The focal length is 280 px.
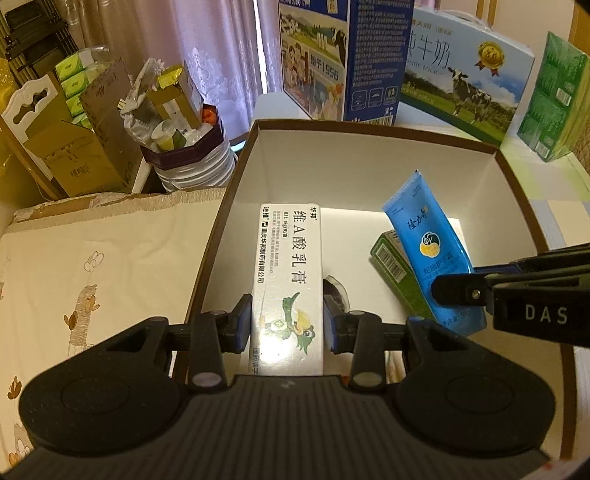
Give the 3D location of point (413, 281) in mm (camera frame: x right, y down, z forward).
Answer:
(109, 41, 219)

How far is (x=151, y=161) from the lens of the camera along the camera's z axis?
0.834 meters

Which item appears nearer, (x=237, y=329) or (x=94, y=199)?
(x=237, y=329)

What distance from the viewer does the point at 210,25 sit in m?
0.978

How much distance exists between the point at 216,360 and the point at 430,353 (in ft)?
0.199

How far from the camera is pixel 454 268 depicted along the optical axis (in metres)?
0.151

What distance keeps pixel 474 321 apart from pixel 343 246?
169 millimetres

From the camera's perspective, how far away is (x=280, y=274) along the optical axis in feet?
0.495

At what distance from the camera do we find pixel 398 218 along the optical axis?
19.8cm

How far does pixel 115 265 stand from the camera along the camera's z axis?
61.9 centimetres

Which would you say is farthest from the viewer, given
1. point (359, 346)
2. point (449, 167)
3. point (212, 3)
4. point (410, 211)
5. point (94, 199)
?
point (212, 3)

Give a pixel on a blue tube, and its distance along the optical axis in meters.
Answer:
[431, 243], 0.169 meters

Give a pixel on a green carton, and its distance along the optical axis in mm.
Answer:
(394, 266), 238 mm

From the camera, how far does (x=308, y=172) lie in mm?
274

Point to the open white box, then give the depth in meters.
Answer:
[238, 178], 0.200 meters

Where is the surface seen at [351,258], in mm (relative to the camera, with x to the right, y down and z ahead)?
(66, 25, 279)

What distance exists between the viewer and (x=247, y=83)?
1.249m

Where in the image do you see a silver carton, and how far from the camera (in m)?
[287,273], 0.151 m

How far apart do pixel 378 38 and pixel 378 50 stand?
17mm

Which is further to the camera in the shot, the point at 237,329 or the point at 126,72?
the point at 126,72

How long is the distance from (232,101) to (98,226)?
97.0cm
